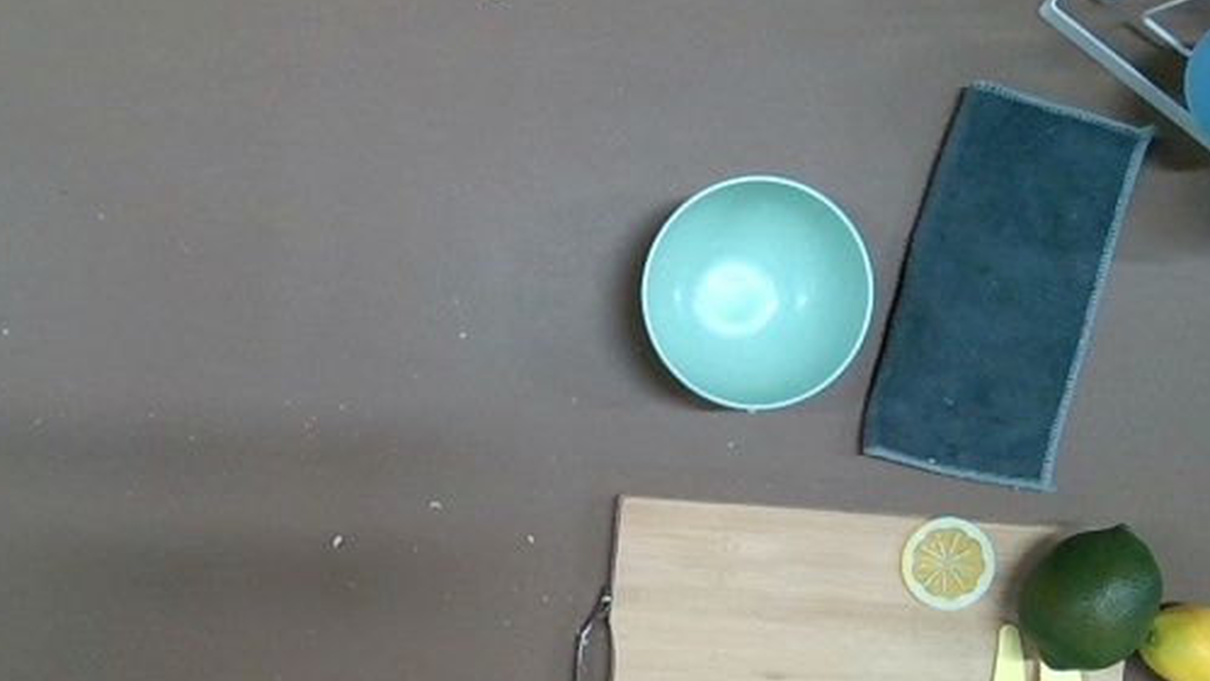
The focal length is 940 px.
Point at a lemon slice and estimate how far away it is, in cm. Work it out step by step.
Location: (949, 563)
Endpoints: (900, 563), (995, 563)
Apparent size = 995 - 900 = 95 px
True size ~ 5.9 cm
Depth = focal length * true size / apparent size = 940 * 5.9 / 95 = 58.4 cm
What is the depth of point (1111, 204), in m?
0.573
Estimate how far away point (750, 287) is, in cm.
56.8
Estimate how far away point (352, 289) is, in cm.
58.3
